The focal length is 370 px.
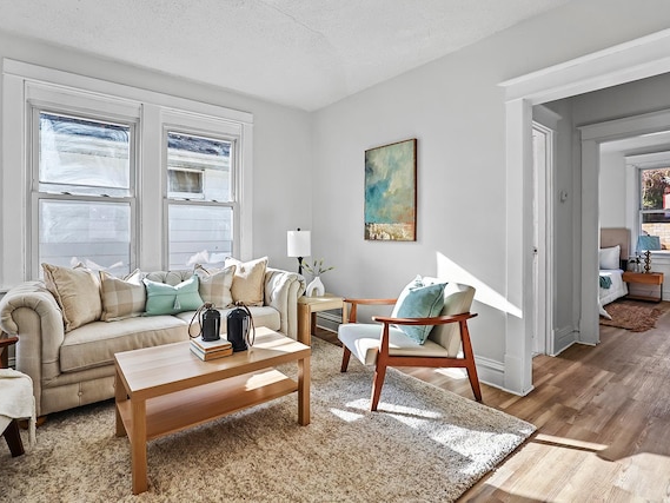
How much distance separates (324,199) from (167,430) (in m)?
3.30

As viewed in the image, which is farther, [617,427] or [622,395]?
[622,395]

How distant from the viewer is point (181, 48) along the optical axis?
3.16 m

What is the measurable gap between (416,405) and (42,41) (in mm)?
4075

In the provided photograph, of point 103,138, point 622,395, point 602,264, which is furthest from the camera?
point 602,264

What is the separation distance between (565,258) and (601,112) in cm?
150

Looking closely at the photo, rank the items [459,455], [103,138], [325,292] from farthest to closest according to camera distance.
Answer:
[325,292] > [103,138] > [459,455]

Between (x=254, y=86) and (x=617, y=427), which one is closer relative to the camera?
(x=617, y=427)

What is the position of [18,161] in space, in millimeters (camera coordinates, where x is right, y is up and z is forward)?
(-2568, 725, 2943)

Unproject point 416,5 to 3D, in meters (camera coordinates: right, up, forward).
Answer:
(0.56, 1.71, 2.62)

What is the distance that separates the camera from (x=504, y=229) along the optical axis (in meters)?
2.93

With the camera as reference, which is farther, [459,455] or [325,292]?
[325,292]

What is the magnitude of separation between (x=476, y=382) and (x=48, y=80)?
4111 mm

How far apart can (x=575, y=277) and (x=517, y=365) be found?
70.2 inches

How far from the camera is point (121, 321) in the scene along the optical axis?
9.24 feet

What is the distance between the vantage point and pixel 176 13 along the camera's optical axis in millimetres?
2656

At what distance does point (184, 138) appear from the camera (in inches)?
155

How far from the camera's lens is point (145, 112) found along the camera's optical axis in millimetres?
3559

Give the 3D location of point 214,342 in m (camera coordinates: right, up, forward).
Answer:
(-0.72, -0.54, 2.21)

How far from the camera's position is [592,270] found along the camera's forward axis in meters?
3.98

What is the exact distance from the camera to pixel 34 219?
3090 millimetres

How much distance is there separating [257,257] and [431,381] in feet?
7.86

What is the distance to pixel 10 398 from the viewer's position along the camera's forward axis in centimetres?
171
